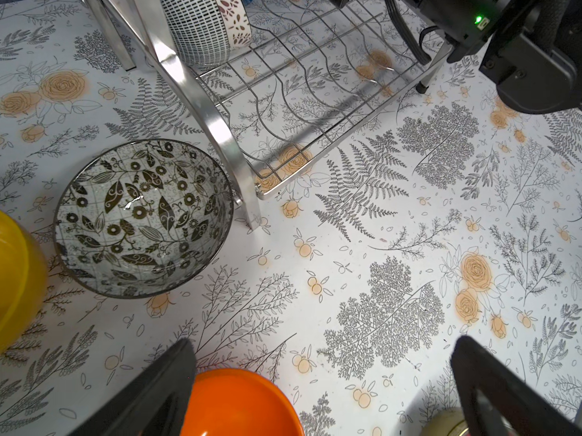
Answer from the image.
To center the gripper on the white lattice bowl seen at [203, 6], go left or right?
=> left
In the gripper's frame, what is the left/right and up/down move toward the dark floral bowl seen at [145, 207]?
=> 16 cm to the left; 3 cm down
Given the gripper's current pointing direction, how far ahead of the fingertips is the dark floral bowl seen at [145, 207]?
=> about 15 cm
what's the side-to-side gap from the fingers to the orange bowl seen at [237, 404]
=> 6 cm to the left
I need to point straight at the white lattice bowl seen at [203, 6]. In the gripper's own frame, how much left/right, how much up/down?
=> 9 cm to the left; 12 cm up
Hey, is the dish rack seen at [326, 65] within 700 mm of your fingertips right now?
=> yes
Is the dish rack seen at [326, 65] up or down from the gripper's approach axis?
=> up
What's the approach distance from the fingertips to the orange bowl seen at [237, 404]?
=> about 5 cm
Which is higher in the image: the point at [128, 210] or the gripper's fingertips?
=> the point at [128, 210]
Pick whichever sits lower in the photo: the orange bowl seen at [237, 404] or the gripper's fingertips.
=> the orange bowl seen at [237, 404]
